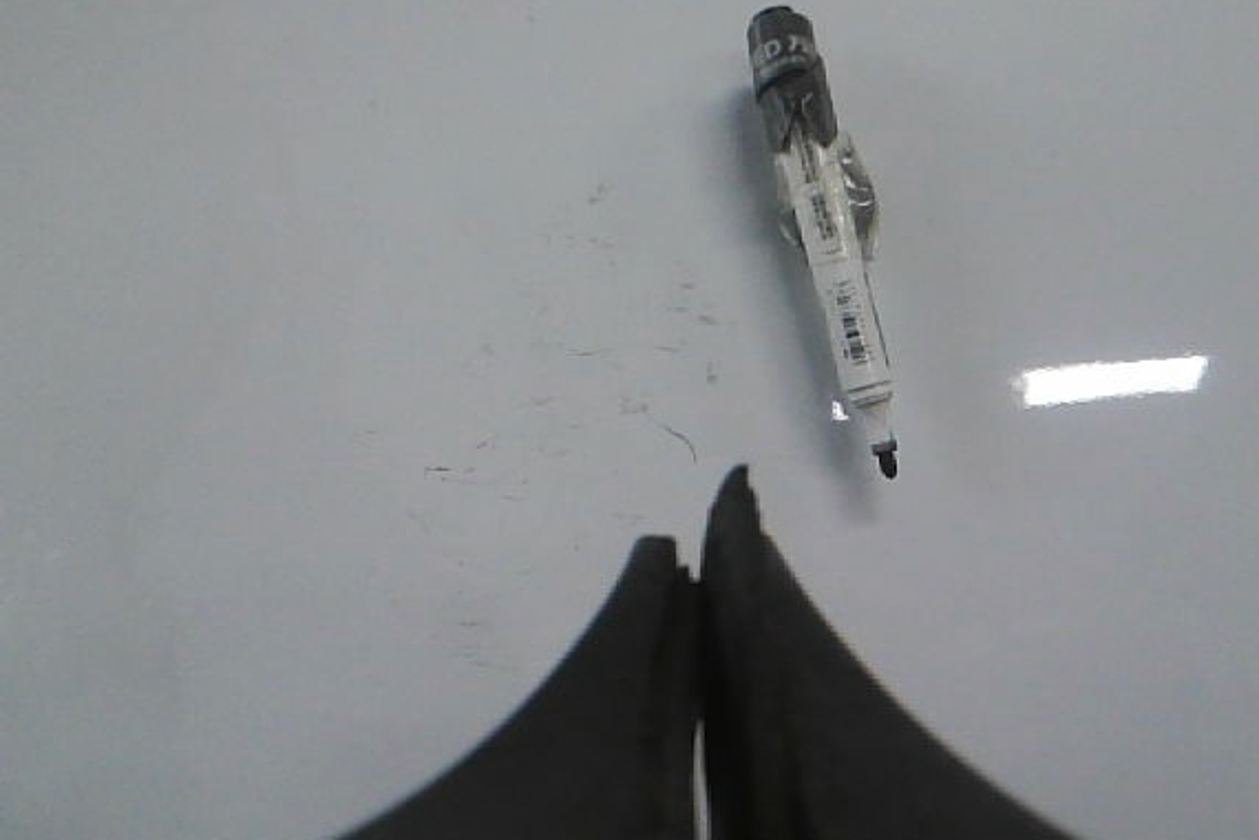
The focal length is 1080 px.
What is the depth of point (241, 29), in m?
0.35
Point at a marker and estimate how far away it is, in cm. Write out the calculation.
Location: (824, 235)
Endpoints: (784, 8), (884, 475)
Apparent size = √((884 - 784)² + (475 - 8)²) = 478 px
Physical size ≈ 13.6 cm
Distance from the camera = focal length · physical size / apparent size = 1080 · 13.6 / 478 = 30.7 cm
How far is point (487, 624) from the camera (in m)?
0.33
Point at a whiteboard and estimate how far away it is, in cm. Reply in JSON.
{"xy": [266, 151], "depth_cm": 34.7}
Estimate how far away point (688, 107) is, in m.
0.34
